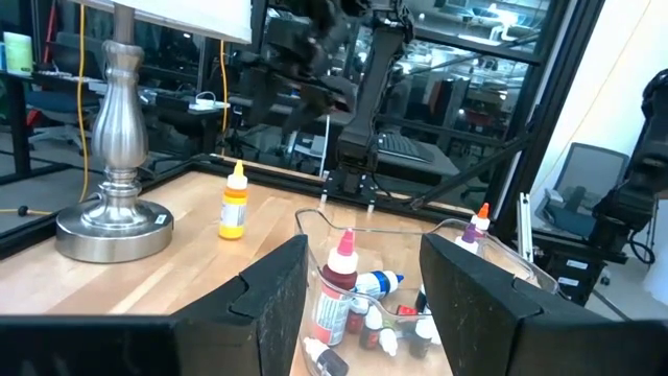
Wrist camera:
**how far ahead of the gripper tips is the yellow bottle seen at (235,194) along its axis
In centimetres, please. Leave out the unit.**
35.5

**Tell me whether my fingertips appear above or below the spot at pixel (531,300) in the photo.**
above

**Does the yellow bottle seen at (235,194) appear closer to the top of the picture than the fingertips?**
yes

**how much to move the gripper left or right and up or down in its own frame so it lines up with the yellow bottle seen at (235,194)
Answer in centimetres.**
left 15.6, down 11.2

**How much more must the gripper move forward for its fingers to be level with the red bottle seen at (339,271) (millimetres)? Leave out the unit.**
162

